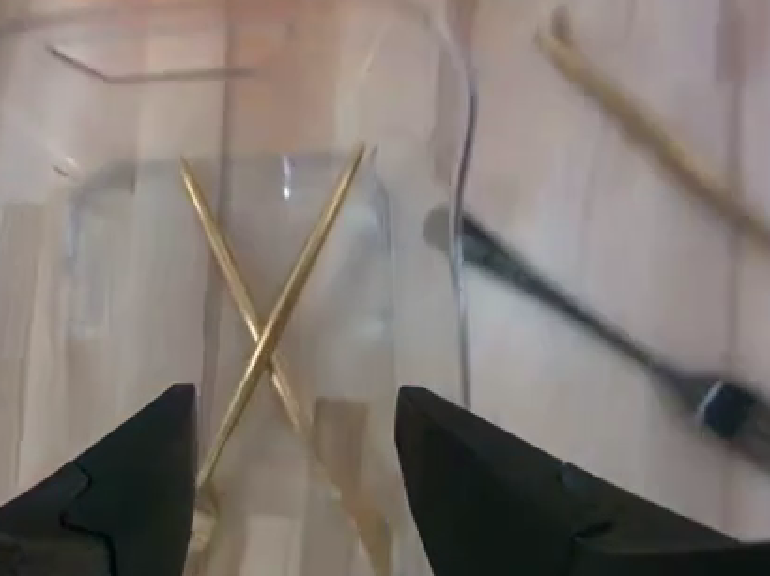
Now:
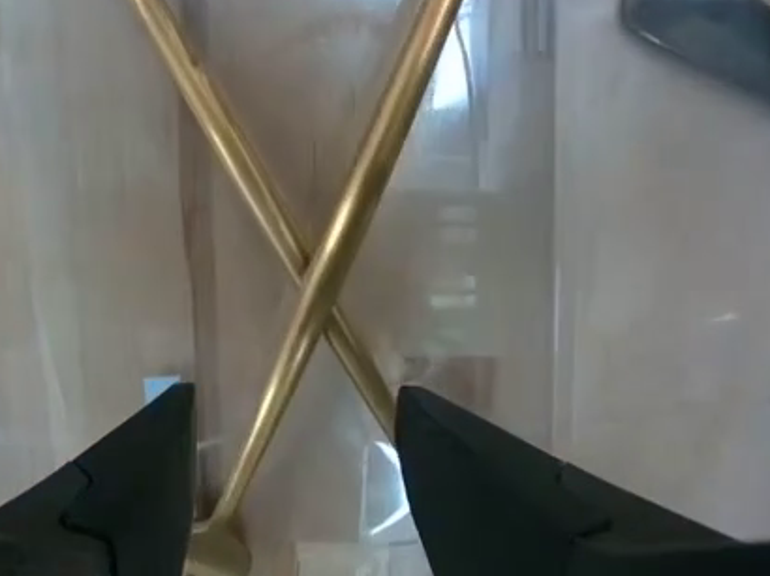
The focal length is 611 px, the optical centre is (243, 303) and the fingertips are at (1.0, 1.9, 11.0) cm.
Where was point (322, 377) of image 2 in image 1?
[265, 403]
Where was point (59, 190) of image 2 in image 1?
[146, 290]
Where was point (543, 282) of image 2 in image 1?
[388, 363]
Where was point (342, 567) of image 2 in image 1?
[277, 533]
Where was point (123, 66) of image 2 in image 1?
[187, 235]
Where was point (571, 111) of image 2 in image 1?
[402, 277]
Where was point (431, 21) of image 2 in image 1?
[322, 223]
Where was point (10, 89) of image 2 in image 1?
[133, 240]
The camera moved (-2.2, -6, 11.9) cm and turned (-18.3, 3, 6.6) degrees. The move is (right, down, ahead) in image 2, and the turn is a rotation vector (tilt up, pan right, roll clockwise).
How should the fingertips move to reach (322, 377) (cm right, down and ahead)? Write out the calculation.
In image 1: (265, 403)
Lens distortion: small
Without the rotation = (265, 403) rotated by (18.3, -3, -6.6) degrees = (233, 205)
Shift in y = 205 − 377 = -172 px
Pixels from centre = 205 − 303 = -98 px
Depth = (focal length × move down − pixels from centre × move ahead) ÷ shift = (611 × (-6) − (-98) × 11.9) ÷ (-172) = (-3666 − (-1166.2)) ÷ (-172) = -2499.8 ÷ (-172) = 14.5 cm
Right of the camera = (x − centre x) × depth ÷ focal length = (322 − 243) × 14.5 ÷ 611 = 1.9 cm
Down from the camera = (y − centre y) × depth ÷ focal length = (377 − 303) × 14.5 ÷ 611 = 1.8 cm
From the fingertips = (right, down, depth) − fingertips = (1.9, 1.8, 14.5) − (1.0, 1.9, 11.0) = (0.9, -0.1, 3.5) cm
Between the fingers? no
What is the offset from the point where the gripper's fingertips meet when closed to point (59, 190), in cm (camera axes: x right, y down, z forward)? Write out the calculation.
In image 1: (146, 290)
Lens distortion: small
Without the rotation = (146, 290) rotated by (18.3, -3, -6.6) degrees = (93, 100)
Shift in y = 100 − 190 = -90 px
Pixels from centre = 100 − 303 = -203 px
Depth = (focal length × move down − pixels from centre × move ahead) ÷ shift = (611 × (-6) − (-203) × 11.9) ÷ (-90) = (-3666 − (-2415.7)) ÷ (-90) = -1250.3 ÷ (-90) = 13.9 cm
Right of the camera = (x − centre x) × depth ÷ focal length = (59 − 243) × 13.9 ÷ 611 = -4.2 cm
Down from the camera = (y − centre y) × depth ÷ focal length = (190 − 303) × 13.9 ÷ 611 = -2.6 cm
From the fingertips = (right, down, depth) − fingertips = (-4.2, -2.6, 13.9) − (1.0, 1.9, 11.0) = (-5.2, -4.5, 2.9) cm
Between the fingers? no
